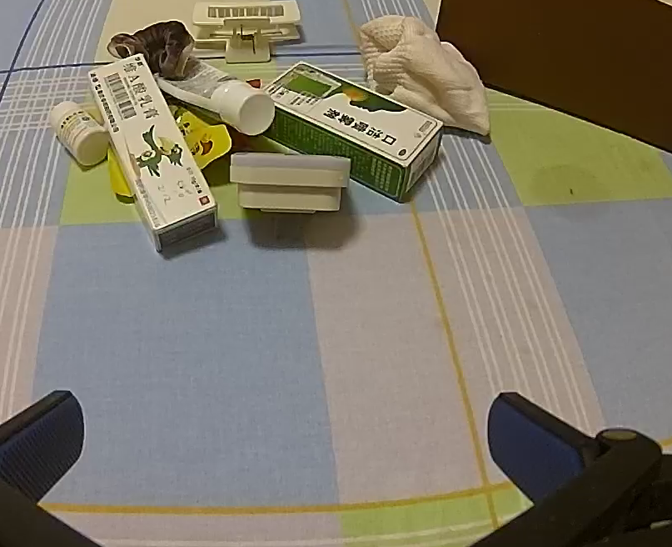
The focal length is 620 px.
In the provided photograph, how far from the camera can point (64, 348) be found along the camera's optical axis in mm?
298

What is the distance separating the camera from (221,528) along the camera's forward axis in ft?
0.842

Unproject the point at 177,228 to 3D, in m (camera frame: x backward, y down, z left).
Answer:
(-0.328, -0.024, 0.085)

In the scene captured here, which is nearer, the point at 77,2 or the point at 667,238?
the point at 667,238

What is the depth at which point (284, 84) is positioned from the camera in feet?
1.301

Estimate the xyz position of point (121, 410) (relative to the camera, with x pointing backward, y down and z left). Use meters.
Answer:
(-0.283, 0.067, 0.102)

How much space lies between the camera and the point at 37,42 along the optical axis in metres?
0.457

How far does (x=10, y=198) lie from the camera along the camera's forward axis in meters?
0.354

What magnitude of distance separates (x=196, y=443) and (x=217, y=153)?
0.172m

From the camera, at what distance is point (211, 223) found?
34.6 centimetres

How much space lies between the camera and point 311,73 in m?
0.408

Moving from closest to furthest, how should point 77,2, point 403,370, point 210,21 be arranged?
point 403,370 < point 210,21 < point 77,2

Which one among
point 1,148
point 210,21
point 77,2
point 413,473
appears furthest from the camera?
point 77,2

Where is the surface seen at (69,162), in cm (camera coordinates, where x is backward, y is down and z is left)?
(-37.8, -7.3, 17.5)

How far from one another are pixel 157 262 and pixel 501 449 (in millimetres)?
250

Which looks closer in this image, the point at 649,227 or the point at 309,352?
the point at 309,352

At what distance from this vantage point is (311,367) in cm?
30.9

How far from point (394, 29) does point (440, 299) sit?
196 mm

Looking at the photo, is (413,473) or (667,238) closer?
(413,473)

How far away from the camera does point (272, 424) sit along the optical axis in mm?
289

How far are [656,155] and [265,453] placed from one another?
37.2 cm

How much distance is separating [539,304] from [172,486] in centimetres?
22.1

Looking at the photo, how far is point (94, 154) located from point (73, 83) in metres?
0.102
